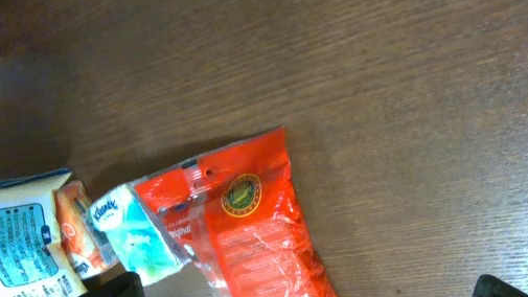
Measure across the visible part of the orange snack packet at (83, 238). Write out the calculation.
True span ≈ 7.4 cm
Edge pixels: (61, 189), (99, 273)
Span in pixels = sqrt((99 - 61)^2 + (273 - 189)^2) = 92 px
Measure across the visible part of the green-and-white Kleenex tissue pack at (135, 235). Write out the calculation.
True span ≈ 7.3 cm
Edge pixels: (103, 196), (168, 276)
Span in pixels = sqrt((168 - 103)^2 + (276 - 196)^2) = 103 px
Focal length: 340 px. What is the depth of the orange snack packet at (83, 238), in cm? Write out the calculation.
Depth = focal length * true span / span in pixels = 340 * 7.4 / 92 = 27.3 cm
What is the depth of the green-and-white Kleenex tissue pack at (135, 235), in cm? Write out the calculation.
Depth = focal length * true span / span in pixels = 340 * 7.3 / 103 = 24.1 cm
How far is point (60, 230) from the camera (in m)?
0.266
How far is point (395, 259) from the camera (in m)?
0.224
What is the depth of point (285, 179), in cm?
21.1
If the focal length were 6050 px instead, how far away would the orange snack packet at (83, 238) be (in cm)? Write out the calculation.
Depth = focal length * true span / span in pixels = 6050 * 7.4 / 92 = 486.6 cm
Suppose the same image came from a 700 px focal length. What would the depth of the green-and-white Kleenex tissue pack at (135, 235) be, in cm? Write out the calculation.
Depth = focal length * true span / span in pixels = 700 * 7.3 / 103 = 49.6 cm
